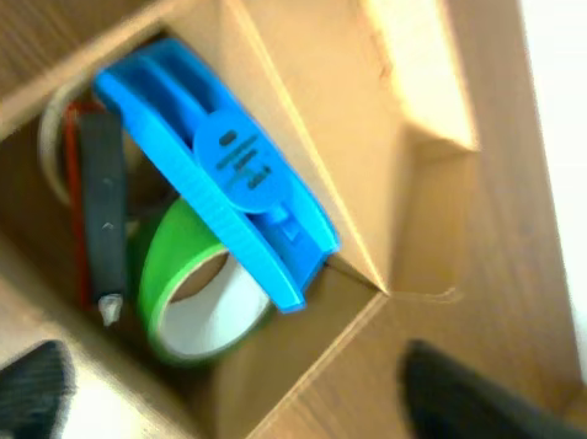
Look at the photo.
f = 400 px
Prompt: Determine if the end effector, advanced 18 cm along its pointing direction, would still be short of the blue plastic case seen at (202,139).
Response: no

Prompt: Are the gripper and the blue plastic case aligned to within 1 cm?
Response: no

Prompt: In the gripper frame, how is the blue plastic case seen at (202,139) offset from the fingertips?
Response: 1.7 cm left; 2.3 cm up; 11.2 cm forward

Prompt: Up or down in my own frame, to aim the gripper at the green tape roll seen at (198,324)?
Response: down

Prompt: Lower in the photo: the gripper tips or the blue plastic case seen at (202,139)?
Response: the gripper tips

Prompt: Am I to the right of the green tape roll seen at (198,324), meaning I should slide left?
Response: yes

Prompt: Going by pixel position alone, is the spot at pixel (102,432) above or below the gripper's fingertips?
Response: below

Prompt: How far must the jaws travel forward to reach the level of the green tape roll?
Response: 13.5 cm

